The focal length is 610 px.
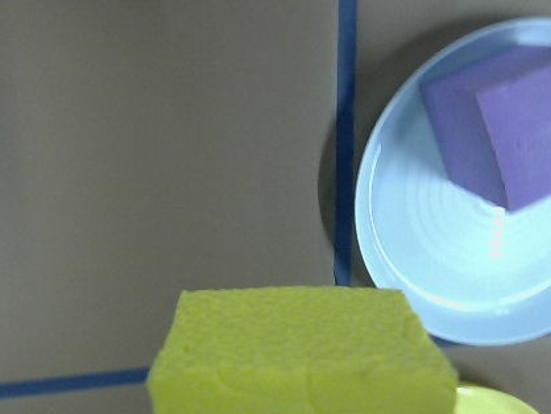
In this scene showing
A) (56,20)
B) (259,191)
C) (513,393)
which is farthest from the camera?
(513,393)

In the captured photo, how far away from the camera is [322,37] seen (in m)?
0.315

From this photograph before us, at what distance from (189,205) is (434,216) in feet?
0.466

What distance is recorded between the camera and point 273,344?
12.0cm

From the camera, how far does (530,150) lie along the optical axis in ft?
0.989

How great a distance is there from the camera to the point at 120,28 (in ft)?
0.968

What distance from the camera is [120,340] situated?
0.351 m

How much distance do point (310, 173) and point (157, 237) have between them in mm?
92

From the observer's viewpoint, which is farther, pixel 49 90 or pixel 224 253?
pixel 224 253

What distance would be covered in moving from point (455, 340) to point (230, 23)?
226mm

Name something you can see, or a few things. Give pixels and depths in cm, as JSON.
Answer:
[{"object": "yellow block", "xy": [299, 394], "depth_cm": 11.2}]

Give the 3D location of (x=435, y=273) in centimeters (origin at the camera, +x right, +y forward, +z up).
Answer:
(9.6, 37.2, -4.0)

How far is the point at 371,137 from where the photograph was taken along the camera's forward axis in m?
0.332

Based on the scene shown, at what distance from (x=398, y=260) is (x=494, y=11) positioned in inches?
5.81

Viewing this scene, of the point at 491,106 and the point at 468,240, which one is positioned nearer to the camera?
the point at 491,106

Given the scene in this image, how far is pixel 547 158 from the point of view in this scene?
0.999 feet

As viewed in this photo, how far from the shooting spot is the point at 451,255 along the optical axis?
369 mm

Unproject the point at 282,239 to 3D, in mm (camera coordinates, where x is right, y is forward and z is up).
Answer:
(4, 348, -18)
